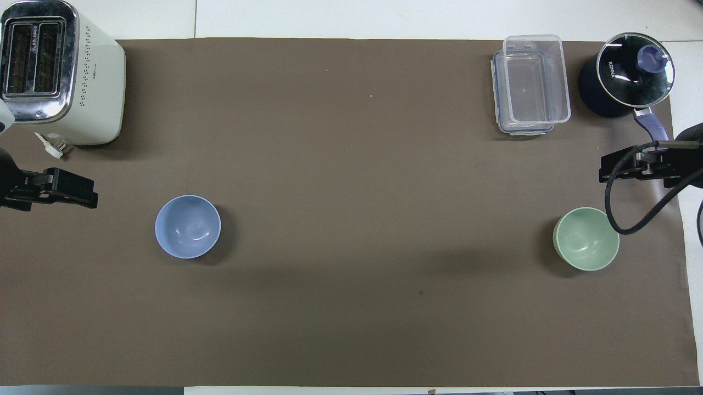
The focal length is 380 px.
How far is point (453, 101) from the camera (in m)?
0.89
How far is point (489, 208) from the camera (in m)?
0.85
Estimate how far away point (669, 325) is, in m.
0.82
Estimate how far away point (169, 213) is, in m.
0.81
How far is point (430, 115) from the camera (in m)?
0.88
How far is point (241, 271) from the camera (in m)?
0.84
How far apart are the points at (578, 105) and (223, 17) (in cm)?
86.8
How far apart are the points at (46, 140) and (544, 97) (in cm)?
115.8
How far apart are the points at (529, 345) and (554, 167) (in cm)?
40.5
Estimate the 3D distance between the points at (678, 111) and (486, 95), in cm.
44.9
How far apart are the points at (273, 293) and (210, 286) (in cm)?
14.2
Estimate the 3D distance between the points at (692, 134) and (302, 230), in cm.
66.8
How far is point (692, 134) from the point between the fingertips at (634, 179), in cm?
14.7
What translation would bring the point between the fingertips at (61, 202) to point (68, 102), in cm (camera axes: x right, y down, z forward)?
-13.7, -18.6, 19.5
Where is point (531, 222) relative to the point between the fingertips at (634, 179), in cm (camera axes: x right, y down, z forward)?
0.0, 8.3, 30.8
